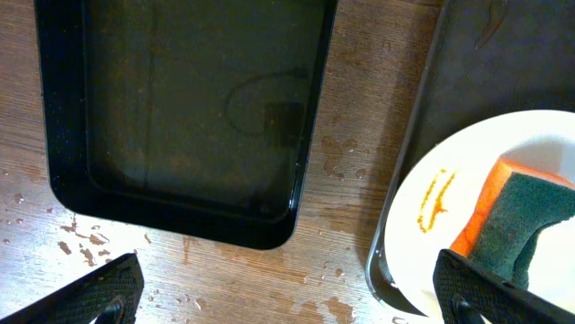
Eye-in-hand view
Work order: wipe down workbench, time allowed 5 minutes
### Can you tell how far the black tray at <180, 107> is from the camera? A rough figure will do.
The distance from the camera to the black tray at <180, 107> is 9 in.

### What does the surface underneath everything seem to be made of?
It seems to be made of wood, or something with a wood-grain finish.

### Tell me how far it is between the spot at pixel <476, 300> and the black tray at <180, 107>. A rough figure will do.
As the crow flies, the spot at pixel <476, 300> to the black tray at <180, 107> is 9 in.

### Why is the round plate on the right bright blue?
It isn't blue; it's white

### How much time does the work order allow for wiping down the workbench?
5 minutes

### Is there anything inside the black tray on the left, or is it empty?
It's empty

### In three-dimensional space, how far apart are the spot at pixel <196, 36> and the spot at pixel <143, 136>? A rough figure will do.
The spot at pixel <196, 36> and the spot at pixel <143, 136> sit about 4 in from each other.

